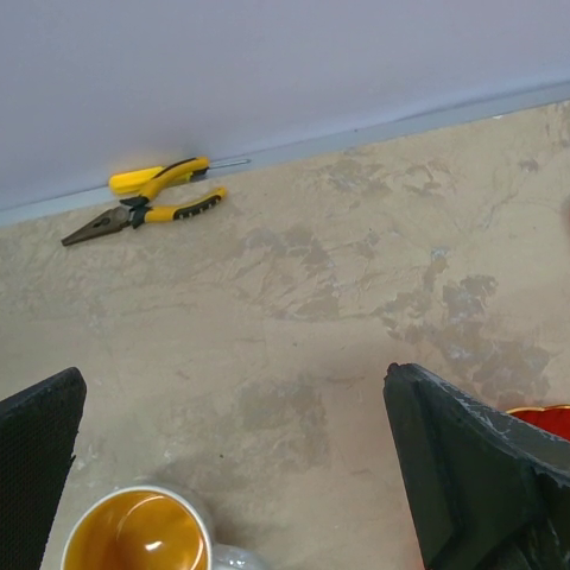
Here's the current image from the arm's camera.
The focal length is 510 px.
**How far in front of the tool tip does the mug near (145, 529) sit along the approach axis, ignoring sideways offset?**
47 mm.

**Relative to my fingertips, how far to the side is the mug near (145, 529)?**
89 mm to the left.

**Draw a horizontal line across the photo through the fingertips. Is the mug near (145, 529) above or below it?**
Below.

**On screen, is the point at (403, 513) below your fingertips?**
Yes.

